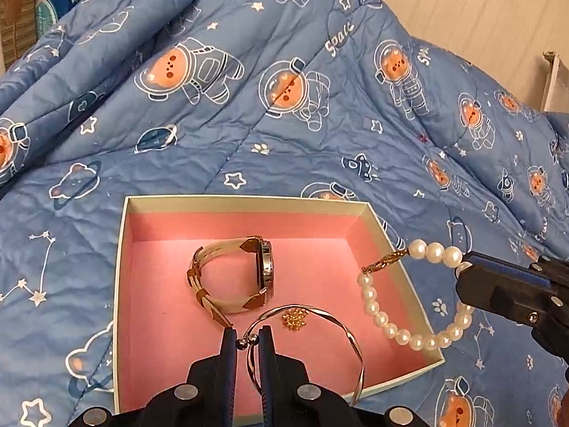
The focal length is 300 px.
Question: If this photo were rotated 180 degrees, which would then sit nearer the top edge, the gold charm or the watch?
Answer: the gold charm

Question: A scan reads the image's pixels row by row starting from the top. Which does it reach first, the watch or the gold charm?
Answer: the watch

